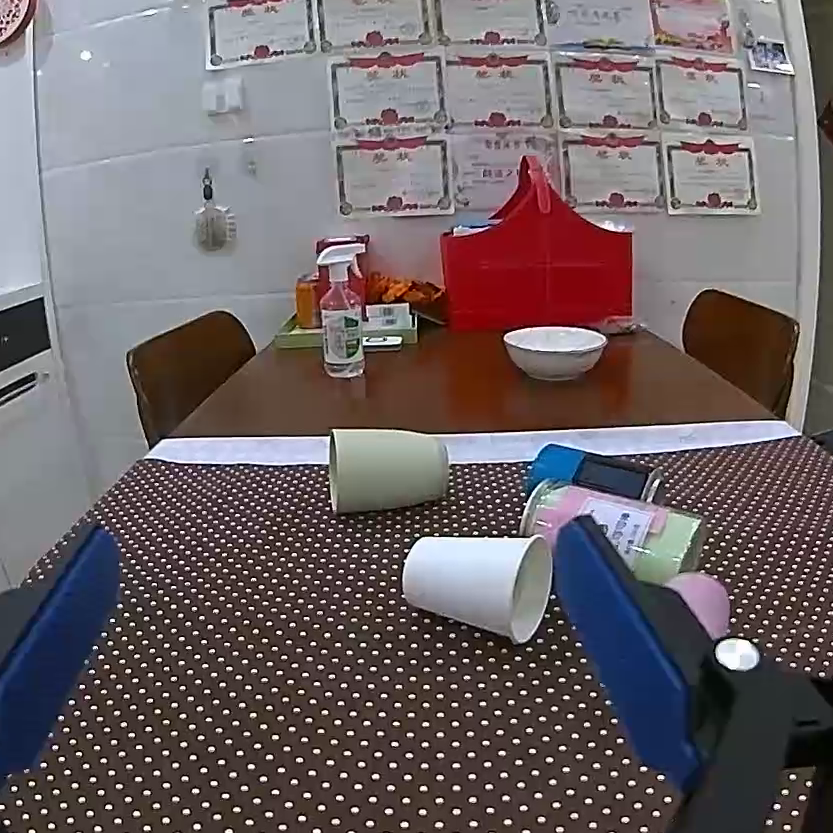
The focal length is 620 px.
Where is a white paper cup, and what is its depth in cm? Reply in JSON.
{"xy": [479, 582], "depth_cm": 37.1}
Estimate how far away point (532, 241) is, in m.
1.222
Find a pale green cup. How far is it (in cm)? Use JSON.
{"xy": [387, 471], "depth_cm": 55.2}
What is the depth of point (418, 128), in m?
1.389
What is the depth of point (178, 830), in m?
0.244
